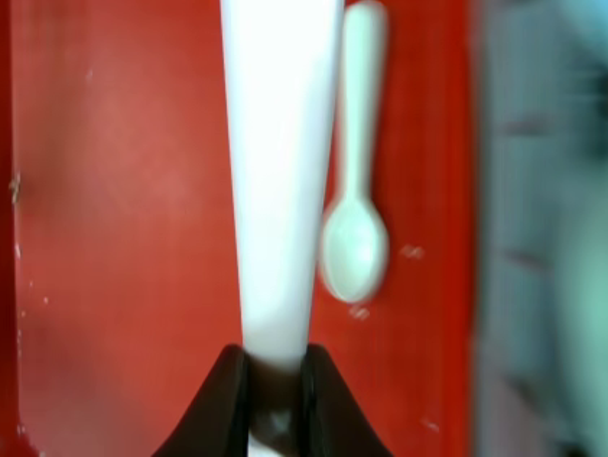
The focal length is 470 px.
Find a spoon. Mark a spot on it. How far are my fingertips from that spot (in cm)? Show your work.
Where the fingertips would meet: at (271, 368), depth ~ 9.5 cm
Spoon: at (354, 226), depth ~ 25.1 cm
Forward = object depth - fingertip depth = 25.1 - 9.5 = 15.6 cm
Right of the fingertips ~ 4.4 cm
Down from the fingertips ~ -1.9 cm
Distance = sqrt(forward**2 + right**2 + down**2) = sqrt(15.6**2 + 4.4**2 + (-1.9)**2) = 16.3 cm
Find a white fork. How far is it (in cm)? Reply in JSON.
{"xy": [280, 154], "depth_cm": 7.6}
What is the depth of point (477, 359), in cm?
24.0
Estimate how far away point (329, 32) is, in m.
0.072
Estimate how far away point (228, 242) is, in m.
0.278
